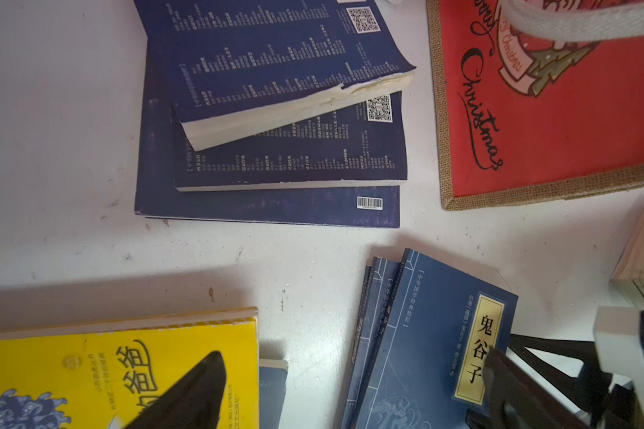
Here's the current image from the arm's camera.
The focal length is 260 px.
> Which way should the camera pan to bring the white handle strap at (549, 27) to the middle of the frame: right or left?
right
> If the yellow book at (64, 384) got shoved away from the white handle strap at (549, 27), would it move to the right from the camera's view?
no
